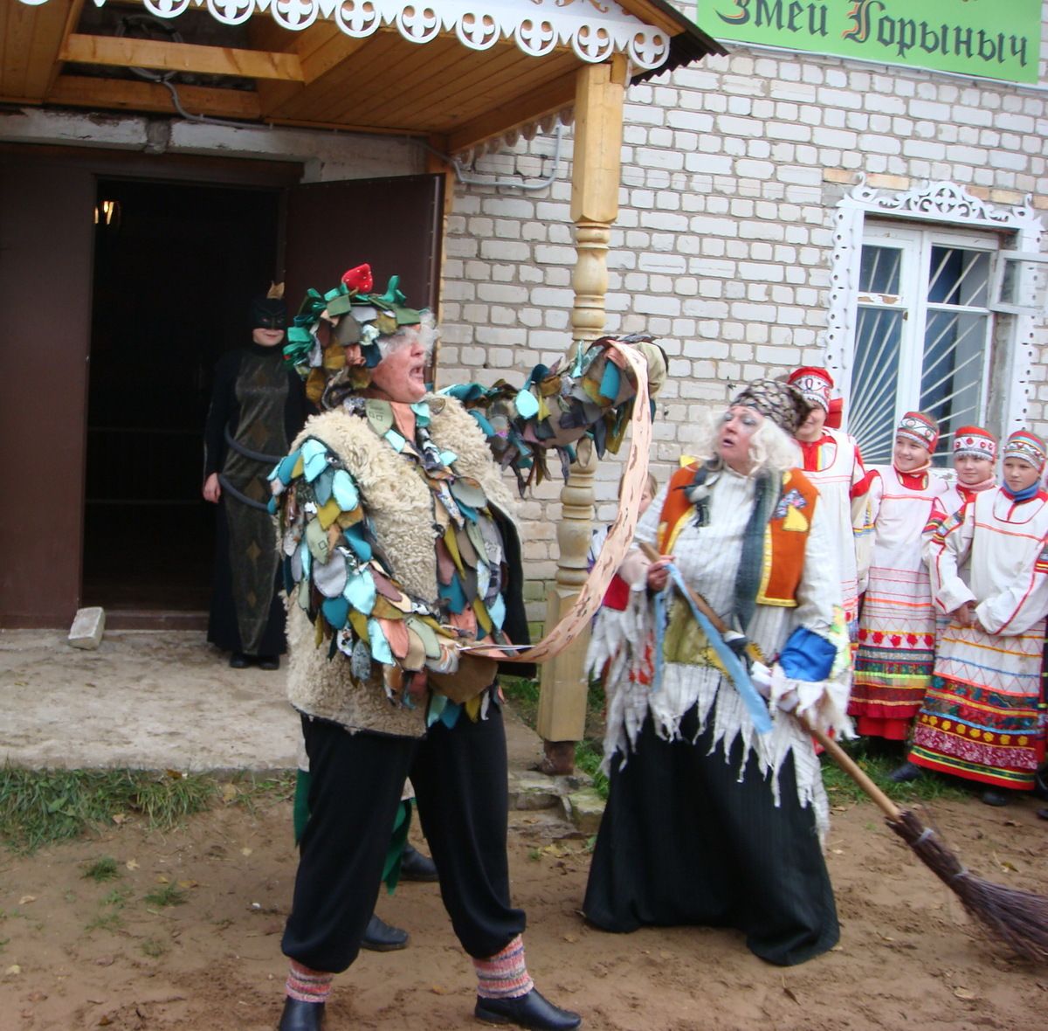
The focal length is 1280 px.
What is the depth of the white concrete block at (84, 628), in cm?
639.5
